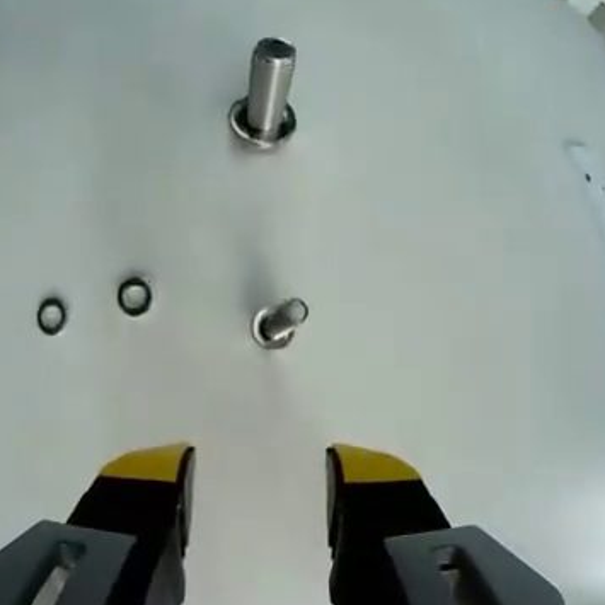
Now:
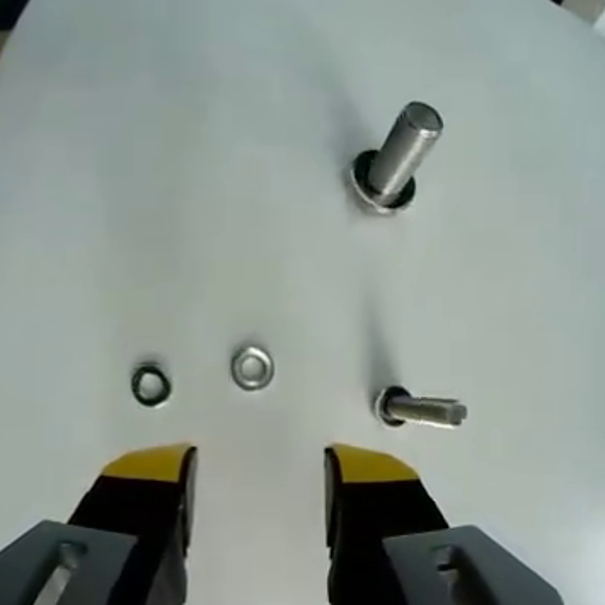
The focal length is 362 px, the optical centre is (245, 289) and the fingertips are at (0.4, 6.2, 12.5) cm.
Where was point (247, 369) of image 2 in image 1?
[132, 296]
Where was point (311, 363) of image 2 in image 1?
[190, 288]
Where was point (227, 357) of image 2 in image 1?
[114, 286]
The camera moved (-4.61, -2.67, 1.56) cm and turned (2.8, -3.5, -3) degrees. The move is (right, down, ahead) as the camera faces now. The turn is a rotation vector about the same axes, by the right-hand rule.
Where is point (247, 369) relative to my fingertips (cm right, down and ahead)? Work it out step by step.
Same point in image 1: (132, 296)
Lens distortion: small
Without the rotation = (132, 296) rotated by (-2.8, 3.5, 3) degrees = (155, 308)
Parallax in x = 155 - 247 = -92 px
Pixels from centre = 155 - 245 = -90 px
Depth = (focal length * move right - pixels from centre * move ahead) / parallax = (362 * (-4.61) - (-90) * 1.56) / (-92) = (-1668.82 - (-140.4)) / (-92) = -1528.42 / (-92) = 16.6 cm
Right of the camera = (x - centre x) * depth / focal length = (247 - 245) * 16.6 / 362 = 0.1 cm
Down from the camera = (y - centre y) * depth / focal length = (369 - 289) * 16.6 / 362 = 3.7 cm
From the fingertips = (right, down, depth) - fingertips = (0.1, 3.7, 16.6) - (0.4, 6.2, 12.5) = (-0.3, -2.5, 4.1) cm
Between the fingers? no
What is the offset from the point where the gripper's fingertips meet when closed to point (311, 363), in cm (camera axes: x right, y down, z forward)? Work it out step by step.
Same point in image 1: (190, 288)
Lens distortion: small
Without the rotation = (190, 288) rotated by (-2.8, 3.5, 3) degrees = (212, 303)
Parallax in x = 212 - 311 = -99 px
Pixels from centre = 212 - 245 = -33 px
Depth = (focal length * move right - pixels from centre * move ahead) / parallax = (362 * (-4.61) - (-33) * 1.56) / (-99) = (-1668.82 - (-51.48)) / (-99) = -1617.34 / (-99) = 16.3 cm
Right of the camera = (x - centre x) * depth / focal length = (311 - 245) * 16.3 / 362 = 3.0 cm
Down from the camera = (y - centre y) * depth / focal length = (363 - 289) * 16.3 / 362 = 3.3 cm
From the fingertips = (right, down, depth) - fingertips = (3.0, 3.3, 16.3) - (0.4, 6.2, 12.5) = (2.6, -2.9, 3.8) cm
Between the fingers? no
